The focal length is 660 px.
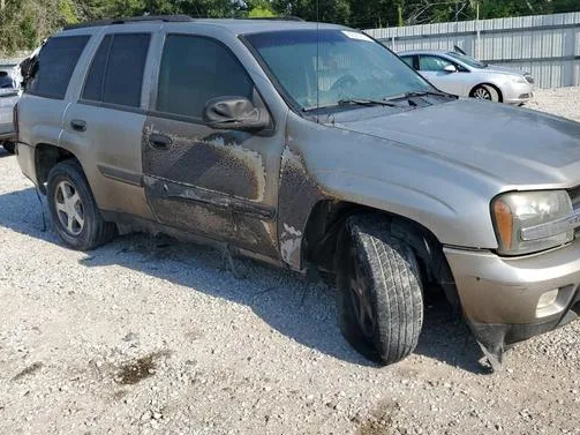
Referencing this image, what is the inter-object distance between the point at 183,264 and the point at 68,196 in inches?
48.7

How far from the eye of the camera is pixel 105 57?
5074 millimetres

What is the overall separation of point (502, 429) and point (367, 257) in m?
1.02

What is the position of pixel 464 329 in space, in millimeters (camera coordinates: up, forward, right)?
(-662, 3892, 1031)

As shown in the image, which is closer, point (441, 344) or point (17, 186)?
point (441, 344)

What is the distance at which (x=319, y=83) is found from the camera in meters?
4.03

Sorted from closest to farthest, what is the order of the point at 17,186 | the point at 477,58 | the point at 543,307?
the point at 543,307 → the point at 17,186 → the point at 477,58

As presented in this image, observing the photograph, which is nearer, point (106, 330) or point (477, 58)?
point (106, 330)

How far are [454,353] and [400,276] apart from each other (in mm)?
657

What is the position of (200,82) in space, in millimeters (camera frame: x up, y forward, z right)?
(876, 4282, -583)

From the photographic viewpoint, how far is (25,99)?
590cm

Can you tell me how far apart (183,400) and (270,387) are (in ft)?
1.45

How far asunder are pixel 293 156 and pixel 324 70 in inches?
30.7

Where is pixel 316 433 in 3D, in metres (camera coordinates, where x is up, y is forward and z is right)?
(-0.99, 3.06, 0.12)

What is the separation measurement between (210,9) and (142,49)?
37310mm

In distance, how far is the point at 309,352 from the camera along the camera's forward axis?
377cm

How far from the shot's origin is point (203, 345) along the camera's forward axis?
394 cm

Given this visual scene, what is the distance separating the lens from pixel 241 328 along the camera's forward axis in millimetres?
4116

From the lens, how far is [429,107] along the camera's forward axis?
4.04 metres

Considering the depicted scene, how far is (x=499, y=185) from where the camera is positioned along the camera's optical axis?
2.97 m

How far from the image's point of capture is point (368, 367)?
356 centimetres

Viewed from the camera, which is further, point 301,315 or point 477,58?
point 477,58

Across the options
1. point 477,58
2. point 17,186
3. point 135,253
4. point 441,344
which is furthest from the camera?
point 477,58
